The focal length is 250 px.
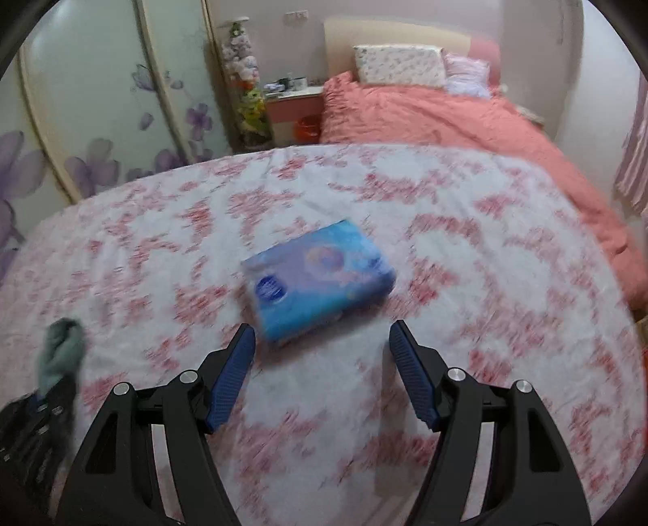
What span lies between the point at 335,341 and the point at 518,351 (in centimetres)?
10.4

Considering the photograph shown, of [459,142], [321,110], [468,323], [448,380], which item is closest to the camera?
[448,380]

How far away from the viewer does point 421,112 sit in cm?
103.8

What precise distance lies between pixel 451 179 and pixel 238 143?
220.1 cm

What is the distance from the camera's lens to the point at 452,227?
0.163m

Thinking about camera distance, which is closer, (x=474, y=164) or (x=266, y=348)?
(x=266, y=348)

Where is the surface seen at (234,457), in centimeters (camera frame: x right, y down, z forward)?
(-4.2, 9.0, 8.4)

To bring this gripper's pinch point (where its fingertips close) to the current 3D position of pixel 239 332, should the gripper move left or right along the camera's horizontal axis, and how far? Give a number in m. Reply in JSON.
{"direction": "left", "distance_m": 0.039}

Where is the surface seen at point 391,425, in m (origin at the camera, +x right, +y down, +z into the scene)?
(0.030, 0.072, 0.091)

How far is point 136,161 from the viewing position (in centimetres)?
86.9

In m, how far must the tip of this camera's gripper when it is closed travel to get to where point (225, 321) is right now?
0.057

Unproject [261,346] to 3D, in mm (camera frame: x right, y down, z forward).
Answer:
(-32, 43, 120)

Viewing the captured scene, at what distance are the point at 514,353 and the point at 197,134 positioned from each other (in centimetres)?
179.7

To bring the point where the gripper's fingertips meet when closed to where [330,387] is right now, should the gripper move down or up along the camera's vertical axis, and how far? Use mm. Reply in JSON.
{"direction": "down", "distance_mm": 21}

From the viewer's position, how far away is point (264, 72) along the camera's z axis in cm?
152.1

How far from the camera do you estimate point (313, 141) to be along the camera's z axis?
1.444 meters

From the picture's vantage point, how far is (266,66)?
4.844 feet

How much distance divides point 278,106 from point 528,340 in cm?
186.7

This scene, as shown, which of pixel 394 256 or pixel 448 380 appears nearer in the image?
pixel 448 380

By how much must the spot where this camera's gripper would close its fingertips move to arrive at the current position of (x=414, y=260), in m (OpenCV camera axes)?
(0.054, -0.038, 0.017)

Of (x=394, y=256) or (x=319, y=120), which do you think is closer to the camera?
(x=394, y=256)

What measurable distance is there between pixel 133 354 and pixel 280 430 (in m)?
0.106

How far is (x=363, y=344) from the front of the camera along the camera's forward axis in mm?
118

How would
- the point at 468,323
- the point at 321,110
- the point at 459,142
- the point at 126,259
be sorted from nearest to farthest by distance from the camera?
the point at 468,323 < the point at 126,259 < the point at 459,142 < the point at 321,110

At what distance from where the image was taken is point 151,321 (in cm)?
13.2

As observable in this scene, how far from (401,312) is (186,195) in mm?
225

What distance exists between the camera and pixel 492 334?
0.111 m
